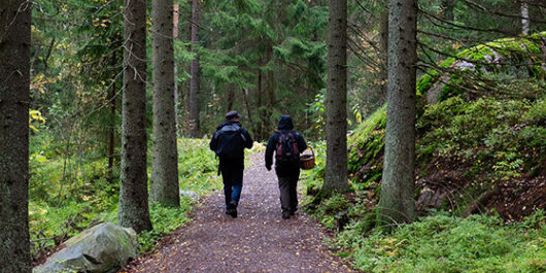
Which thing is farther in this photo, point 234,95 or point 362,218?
point 234,95

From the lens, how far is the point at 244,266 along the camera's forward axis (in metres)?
6.27

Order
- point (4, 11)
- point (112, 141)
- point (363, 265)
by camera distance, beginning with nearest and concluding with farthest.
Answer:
point (4, 11) < point (363, 265) < point (112, 141)

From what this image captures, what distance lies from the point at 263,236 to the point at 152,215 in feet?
8.23

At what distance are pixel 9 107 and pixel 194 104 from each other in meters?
20.3

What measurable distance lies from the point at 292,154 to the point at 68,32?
7570mm

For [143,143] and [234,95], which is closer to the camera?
[143,143]

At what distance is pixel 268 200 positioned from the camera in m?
10.8

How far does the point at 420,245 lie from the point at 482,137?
3.21 meters

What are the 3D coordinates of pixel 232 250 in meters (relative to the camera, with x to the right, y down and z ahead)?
(-0.67, 1.86, 6.98)

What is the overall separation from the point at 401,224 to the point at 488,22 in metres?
8.51

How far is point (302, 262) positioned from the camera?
6.44 meters

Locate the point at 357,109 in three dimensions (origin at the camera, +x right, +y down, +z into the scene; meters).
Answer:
(3.65, -1.15, 18.84)

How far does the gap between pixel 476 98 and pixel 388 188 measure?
12.3 feet

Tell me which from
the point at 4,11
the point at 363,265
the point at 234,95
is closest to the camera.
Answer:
the point at 4,11

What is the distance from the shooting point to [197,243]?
7.42 metres

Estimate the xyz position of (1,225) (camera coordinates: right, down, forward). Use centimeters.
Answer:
(-297, 97, 463)

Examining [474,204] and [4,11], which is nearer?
[4,11]

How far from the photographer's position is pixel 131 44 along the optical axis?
750 centimetres

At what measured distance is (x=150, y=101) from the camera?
47.8 feet

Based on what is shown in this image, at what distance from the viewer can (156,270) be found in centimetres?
633

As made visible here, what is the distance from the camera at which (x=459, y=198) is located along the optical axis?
7233 mm

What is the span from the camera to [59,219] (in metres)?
10.2
